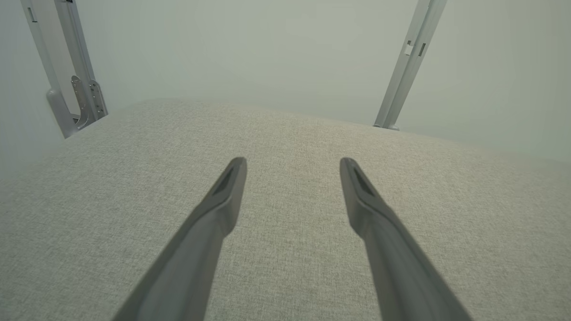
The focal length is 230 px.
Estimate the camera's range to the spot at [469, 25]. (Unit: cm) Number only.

54.5

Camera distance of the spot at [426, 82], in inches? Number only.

25.2

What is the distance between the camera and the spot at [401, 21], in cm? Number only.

55.9

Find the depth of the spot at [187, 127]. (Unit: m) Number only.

0.326

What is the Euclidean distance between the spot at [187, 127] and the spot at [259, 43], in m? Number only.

0.394

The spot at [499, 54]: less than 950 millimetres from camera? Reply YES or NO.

YES.

